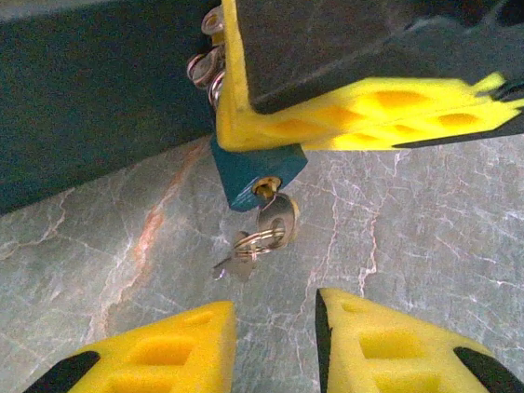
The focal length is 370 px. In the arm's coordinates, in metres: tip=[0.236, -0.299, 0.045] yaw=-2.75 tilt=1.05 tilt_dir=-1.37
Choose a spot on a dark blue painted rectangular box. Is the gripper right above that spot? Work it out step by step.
Dark blue painted rectangular box: at (81, 107)
Going straight down, the gripper lands at: (244, 330)
Error right in the image ≈ -0.056 m
Error up in the image ≈ 0.044 m
Image right, in the arm's axes = (cos(yaw), sin(yaw)) = (cos(-2.75), sin(-2.75)) = (-0.924, -0.382)
Image up, in the arm's axes = (-sin(yaw), cos(yaw)) = (0.382, -0.924)
Move = error right × image right + error up × image up = -0.056 × (-0.924, -0.382) + 0.044 × (0.382, -0.924) = (0.069, -0.019) m
New position = tip + move = (0.236, -0.299) + (0.069, -0.019) = (0.305, -0.318) m
Length of the move = √(0.069² + (-0.019)²) = 0.072 m
Lined up (within 0.02 m)? 0.072 ≥ 0.02, so no
